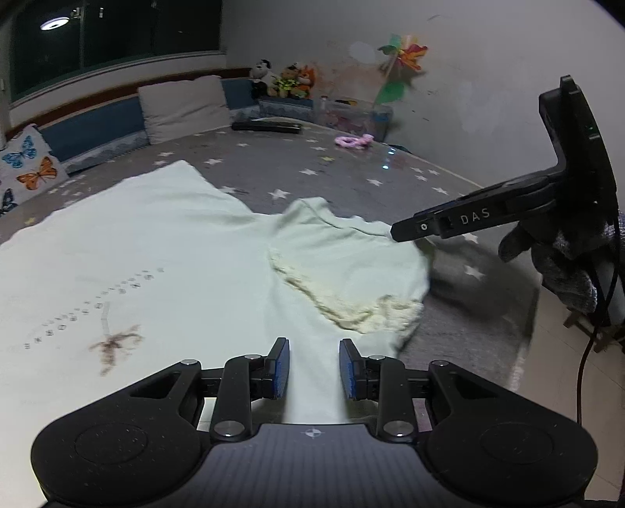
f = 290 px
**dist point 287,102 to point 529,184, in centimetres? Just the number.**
193.7

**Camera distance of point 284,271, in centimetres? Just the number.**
22.3

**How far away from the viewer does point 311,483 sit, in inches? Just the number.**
1.7

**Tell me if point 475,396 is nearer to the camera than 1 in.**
No

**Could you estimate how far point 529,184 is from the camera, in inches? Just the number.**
5.6

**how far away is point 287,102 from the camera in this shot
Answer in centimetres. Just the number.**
170.2

